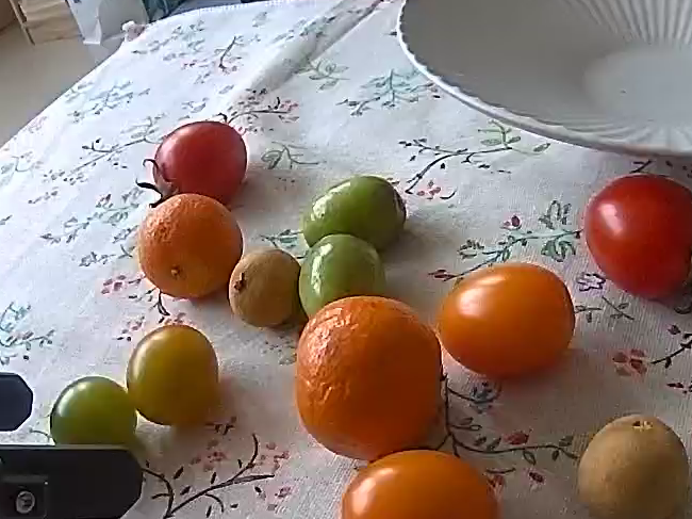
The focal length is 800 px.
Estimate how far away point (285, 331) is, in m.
0.255
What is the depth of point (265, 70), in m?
0.391
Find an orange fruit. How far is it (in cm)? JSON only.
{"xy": [368, 363], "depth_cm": 18.7}
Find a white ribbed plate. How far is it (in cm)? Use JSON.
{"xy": [635, 41], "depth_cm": 31.5}
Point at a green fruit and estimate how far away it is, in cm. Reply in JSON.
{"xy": [368, 209], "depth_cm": 25.7}
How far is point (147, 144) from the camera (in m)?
0.379
